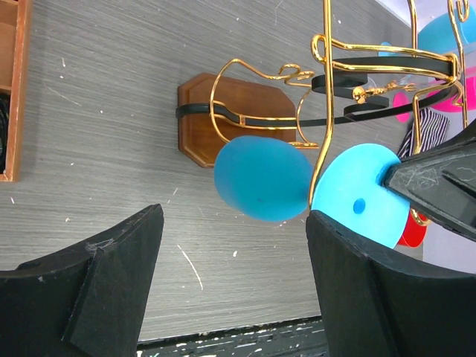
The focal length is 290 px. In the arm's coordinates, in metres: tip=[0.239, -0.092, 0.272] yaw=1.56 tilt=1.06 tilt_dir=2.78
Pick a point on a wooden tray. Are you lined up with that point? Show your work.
Wooden tray: pixel (15, 13)
Spot straight below the gripper: (127, 204)
Gap right in the picture ≈ -0.123 m
Gap up in the picture ≈ 0.191 m
Picture right, in the arm's axes = (cos(yaw), sin(yaw)) = (cos(1.56), sin(1.56)) = (0.011, 1.000)
Picture up, in the arm's axes = (-sin(yaw), cos(yaw)) = (-1.000, 0.011)
Move = gap right × picture right + gap up × picture up = -0.123 × (0.011, 1.000) + 0.191 × (-1.000, 0.011) = (-0.192, -0.121) m
New position = tip + move = (0.239, -0.092) + (-0.192, -0.121) = (0.047, -0.213) m
Length of the move = √((-0.192)² + (-0.121)²) = 0.227 m
Lined up (within 0.02 m)? 0.227 ≥ 0.02, so no
